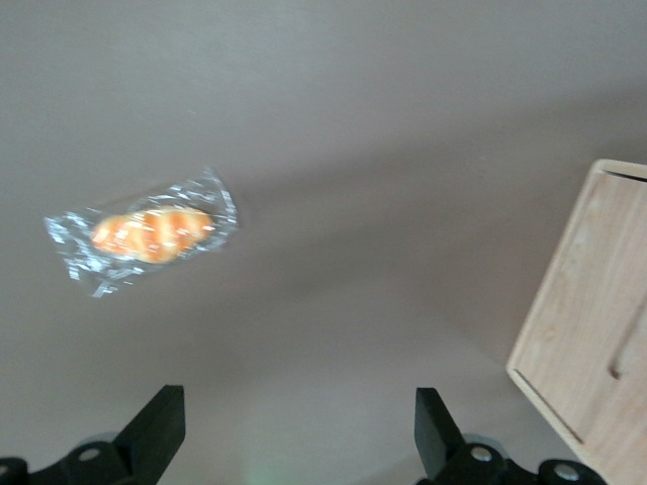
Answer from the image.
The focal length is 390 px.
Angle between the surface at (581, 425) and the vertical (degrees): 3
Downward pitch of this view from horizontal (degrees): 69
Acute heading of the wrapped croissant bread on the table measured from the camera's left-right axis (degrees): 8
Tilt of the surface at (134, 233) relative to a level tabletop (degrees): 15
